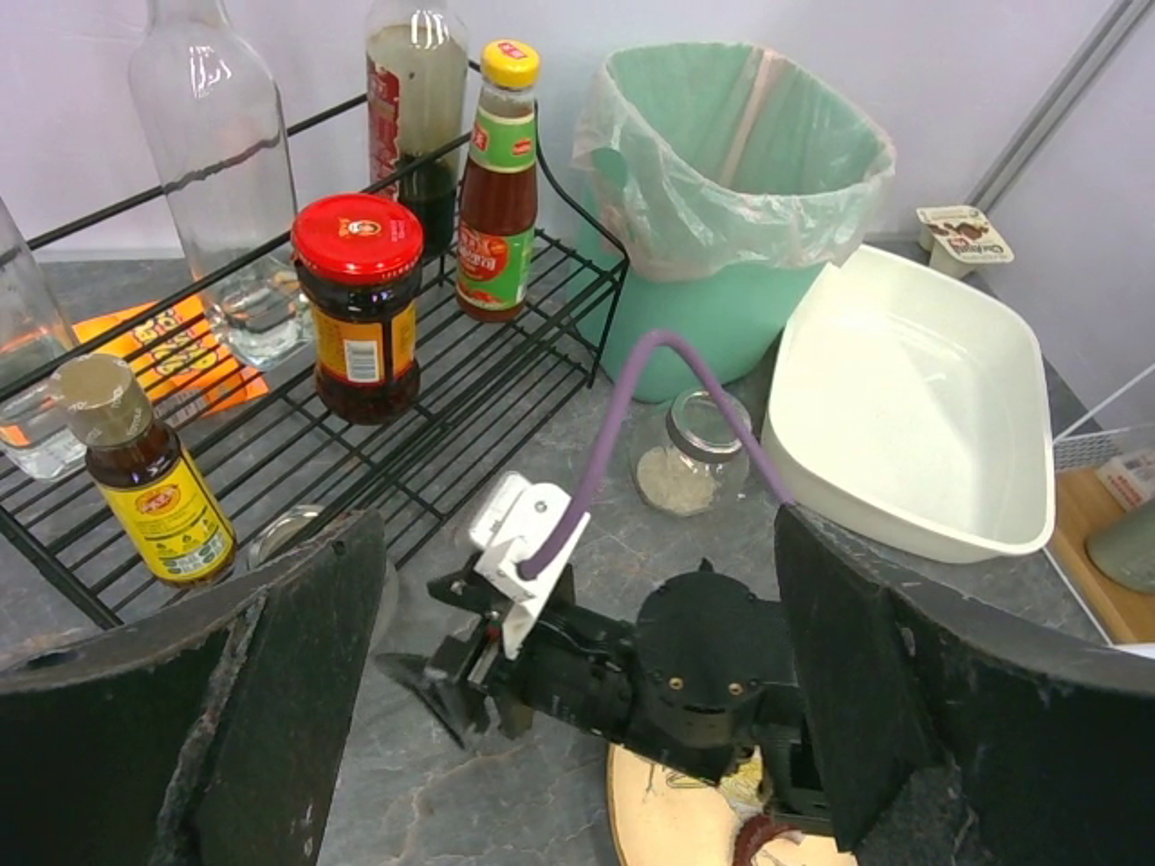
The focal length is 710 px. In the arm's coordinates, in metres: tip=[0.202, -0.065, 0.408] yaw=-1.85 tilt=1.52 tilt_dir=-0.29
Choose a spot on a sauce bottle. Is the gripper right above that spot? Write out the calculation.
Sauce bottle: at (498, 188)
Going straight down, the gripper lands at: (472, 825)
Offset right in the picture ~ -0.029 m (as if seen from straight overhead; perspective puts the point's pixel right of the landing spot)
Offset up in the picture ~ 0.317 m
Picture right, in the arm's axes = (cos(yaw), sin(yaw)) = (cos(-1.85), sin(-1.85)) = (-0.276, -0.961)
Picture up, in the arm's axes = (-sin(yaw), cos(yaw)) = (0.961, -0.276)
Move = offset right * picture right + offset up * picture up = -0.029 * (-0.276, -0.961) + 0.317 * (0.961, -0.276) = (0.313, -0.060) m
Goal = tip + move = (0.202, -0.065) + (0.313, -0.060) = (0.515, -0.125) m
Distance to move = sqrt(0.313**2 + (-0.060)**2) = 0.319 m
Lined up (within 0.02 m)? 0.319 >= 0.02, so no
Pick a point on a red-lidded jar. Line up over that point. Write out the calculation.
Red-lidded jar: at (358, 242)
Going straight down, the gripper lands at: (472, 825)
Offset right in the picture ~ -0.096 m
Offset up in the picture ~ 0.224 m
Picture right, in the arm's axes = (cos(yaw), sin(yaw)) = (cos(-1.85), sin(-1.85)) = (-0.276, -0.961)
Picture up, in the arm's axes = (-sin(yaw), cos(yaw)) = (0.961, -0.276)
Move = offset right * picture right + offset up * picture up = -0.096 * (-0.276, -0.961) + 0.224 * (0.961, -0.276) = (0.242, 0.030) m
Goal = tip + move = (0.202, -0.065) + (0.242, 0.030) = (0.444, -0.035) m
Distance to move = sqrt(0.242**2 + 0.030**2) = 0.244 m
Lined up before the move (within 0.02 m)? 0.244 >= 0.02, so no
